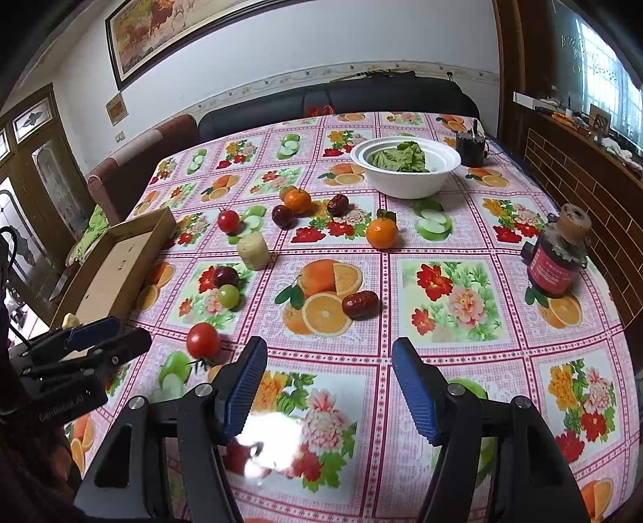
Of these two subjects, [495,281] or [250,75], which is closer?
[495,281]

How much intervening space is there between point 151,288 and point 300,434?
274 mm

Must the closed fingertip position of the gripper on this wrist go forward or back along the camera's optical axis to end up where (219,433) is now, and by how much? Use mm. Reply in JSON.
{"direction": "back", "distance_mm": 68}

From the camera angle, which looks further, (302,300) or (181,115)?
(181,115)

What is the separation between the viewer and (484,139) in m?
0.326

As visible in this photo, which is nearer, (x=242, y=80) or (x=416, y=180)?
(x=416, y=180)

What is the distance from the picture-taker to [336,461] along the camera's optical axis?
128mm

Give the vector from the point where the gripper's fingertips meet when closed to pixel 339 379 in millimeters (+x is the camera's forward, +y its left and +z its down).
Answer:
(43, -7, 39)

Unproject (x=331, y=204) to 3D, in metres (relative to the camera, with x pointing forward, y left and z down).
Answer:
(0.302, -0.004, -0.091)

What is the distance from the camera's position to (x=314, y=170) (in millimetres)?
410

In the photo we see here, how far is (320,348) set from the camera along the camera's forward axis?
19.2 centimetres

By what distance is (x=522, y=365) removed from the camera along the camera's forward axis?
143 mm

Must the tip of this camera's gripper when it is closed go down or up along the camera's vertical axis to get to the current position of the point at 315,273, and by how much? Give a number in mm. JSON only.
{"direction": "up", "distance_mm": 40}

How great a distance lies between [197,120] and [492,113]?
2192 millimetres

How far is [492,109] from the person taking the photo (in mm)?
1089

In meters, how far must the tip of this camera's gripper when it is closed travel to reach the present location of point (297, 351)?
0.073

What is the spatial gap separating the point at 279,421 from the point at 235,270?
158 mm

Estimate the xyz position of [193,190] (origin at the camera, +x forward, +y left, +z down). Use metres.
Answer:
(0.450, 0.290, -0.184)

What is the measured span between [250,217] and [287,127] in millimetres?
295

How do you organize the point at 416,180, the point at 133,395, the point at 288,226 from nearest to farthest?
the point at 133,395 < the point at 416,180 < the point at 288,226

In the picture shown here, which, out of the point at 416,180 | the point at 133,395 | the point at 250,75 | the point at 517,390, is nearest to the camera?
the point at 517,390

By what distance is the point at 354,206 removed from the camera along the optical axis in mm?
317

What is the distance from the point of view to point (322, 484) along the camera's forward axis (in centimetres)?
11.8

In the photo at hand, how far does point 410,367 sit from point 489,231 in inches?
9.43

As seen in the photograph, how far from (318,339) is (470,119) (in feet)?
2.102

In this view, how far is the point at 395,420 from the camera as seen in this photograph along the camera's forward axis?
5.59 inches

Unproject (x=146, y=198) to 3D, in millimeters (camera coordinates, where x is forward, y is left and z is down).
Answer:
(488, 471, -203)
